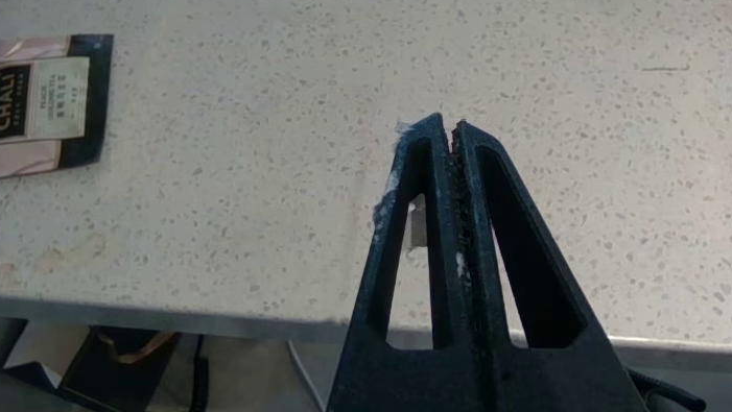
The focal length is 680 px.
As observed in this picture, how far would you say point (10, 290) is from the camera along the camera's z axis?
0.349 meters

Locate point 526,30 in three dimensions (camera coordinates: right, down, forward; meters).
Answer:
(0.093, -0.102, 0.385)

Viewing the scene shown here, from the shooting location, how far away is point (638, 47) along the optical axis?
37.3 cm

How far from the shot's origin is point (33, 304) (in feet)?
1.146

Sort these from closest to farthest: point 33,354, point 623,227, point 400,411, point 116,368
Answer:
1. point 400,411
2. point 623,227
3. point 33,354
4. point 116,368

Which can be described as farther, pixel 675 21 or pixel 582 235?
pixel 675 21

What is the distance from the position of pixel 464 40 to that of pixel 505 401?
1.087 feet

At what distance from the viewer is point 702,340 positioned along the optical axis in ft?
0.994

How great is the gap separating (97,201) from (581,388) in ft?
1.087

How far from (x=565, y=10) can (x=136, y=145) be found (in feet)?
0.844

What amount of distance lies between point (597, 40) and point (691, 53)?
0.052m

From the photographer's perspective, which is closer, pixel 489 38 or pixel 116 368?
pixel 489 38

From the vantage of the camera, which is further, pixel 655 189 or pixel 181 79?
pixel 181 79

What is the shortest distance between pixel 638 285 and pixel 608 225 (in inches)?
1.26

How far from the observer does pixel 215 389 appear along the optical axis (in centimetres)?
119.4

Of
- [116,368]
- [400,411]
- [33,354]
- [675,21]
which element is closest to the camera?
[400,411]

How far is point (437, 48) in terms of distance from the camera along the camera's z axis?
38.5 centimetres

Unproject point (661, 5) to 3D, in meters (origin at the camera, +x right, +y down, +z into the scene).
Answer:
(0.173, -0.118, 0.385)

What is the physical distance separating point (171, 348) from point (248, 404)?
6.51 inches

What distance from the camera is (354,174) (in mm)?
355

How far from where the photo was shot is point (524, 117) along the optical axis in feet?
1.181

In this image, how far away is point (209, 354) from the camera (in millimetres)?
1221

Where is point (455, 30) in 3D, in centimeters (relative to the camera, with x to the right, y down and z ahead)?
(5.3, -10.3, 38.9)
